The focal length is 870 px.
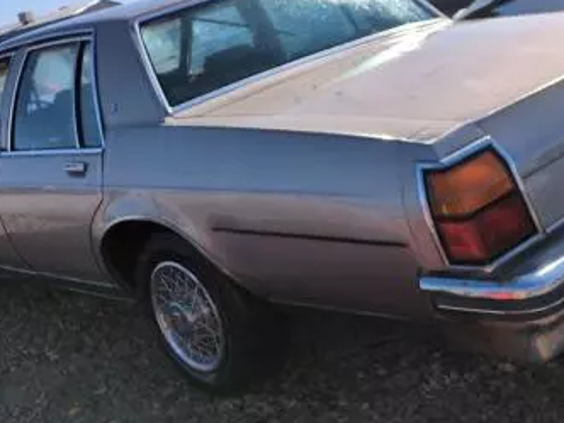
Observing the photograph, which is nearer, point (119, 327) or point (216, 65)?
point (216, 65)

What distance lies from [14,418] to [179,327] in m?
0.98

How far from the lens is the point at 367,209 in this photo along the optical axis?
2484 millimetres

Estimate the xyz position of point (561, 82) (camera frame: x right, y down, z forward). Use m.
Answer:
(0.87, -0.40, 2.69)

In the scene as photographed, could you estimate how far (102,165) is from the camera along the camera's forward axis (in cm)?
348

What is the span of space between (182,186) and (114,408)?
1.24 m

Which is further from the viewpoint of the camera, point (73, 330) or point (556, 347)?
point (73, 330)

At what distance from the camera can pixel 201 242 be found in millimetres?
3079

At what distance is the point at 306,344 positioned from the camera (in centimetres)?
384

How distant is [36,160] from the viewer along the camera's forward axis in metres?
3.96

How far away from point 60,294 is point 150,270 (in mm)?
2117

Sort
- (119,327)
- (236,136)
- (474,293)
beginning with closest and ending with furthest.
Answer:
(474,293)
(236,136)
(119,327)

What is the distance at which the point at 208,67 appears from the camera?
351 cm

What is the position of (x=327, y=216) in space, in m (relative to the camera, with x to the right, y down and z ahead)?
(0.13, 0.01, 2.59)

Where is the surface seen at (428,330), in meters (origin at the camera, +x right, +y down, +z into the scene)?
(0.44, 0.35, 2.60)

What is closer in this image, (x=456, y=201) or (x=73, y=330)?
(x=456, y=201)

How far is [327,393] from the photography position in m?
3.44

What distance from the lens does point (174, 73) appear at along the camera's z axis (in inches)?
136

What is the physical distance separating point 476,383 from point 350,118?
1.19m

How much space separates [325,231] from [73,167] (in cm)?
147

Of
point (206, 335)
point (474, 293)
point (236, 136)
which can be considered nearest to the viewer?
point (474, 293)

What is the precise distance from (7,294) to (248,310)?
3116 mm

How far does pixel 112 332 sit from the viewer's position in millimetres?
4601
